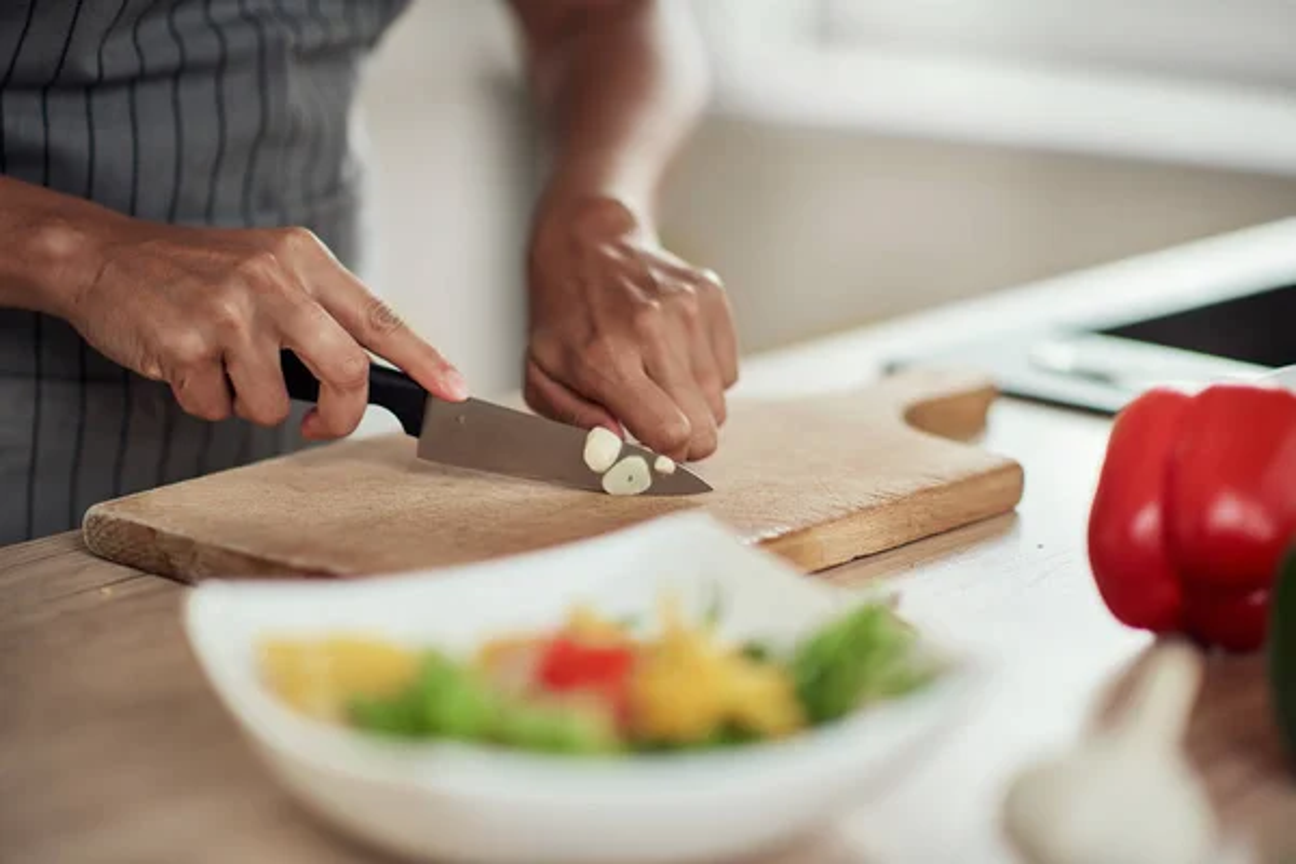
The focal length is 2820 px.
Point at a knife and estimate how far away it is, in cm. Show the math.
Pixel: (487, 433)
Opposite edges: (284, 372), (707, 489)
Span in the image = sqrt((707 - 284)**2 + (489 - 372)**2) = 439 px
Physical span ~ 21.4 cm
Depth = focal length * physical span / span in the image = 2820 * 21.4 / 439 = 137.5 cm
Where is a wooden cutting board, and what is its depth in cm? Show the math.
Pixel: (467, 515)
Opposite edges: (85, 534), (1011, 463)
Span in the image = sqrt((1011 - 85)**2 + (534 - 463)**2) = 929 px
Physical span ~ 44.2 cm
Depth = focal length * physical span / span in the image = 2820 * 44.2 / 929 = 134.2 cm
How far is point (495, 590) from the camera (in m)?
1.073
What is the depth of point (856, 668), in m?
0.980
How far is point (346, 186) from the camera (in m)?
1.751
